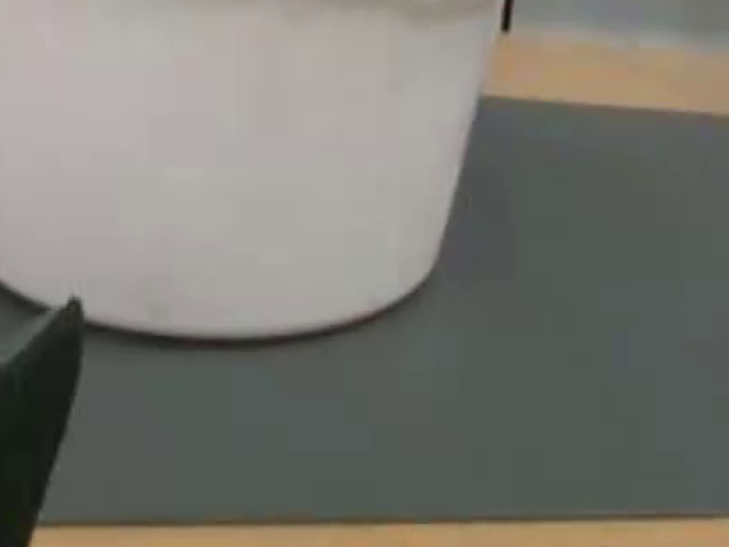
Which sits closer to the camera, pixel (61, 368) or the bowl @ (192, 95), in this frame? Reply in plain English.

Going with pixel (61, 368).

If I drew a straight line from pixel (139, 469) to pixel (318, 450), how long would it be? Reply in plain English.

Close to 5.2 cm.

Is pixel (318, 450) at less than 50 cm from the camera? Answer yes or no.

Yes

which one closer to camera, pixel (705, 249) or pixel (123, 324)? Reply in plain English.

pixel (123, 324)

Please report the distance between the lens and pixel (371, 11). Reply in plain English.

I'd estimate 25.6 cm.

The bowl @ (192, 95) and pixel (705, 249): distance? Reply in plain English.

Somewhere around 26.9 cm.

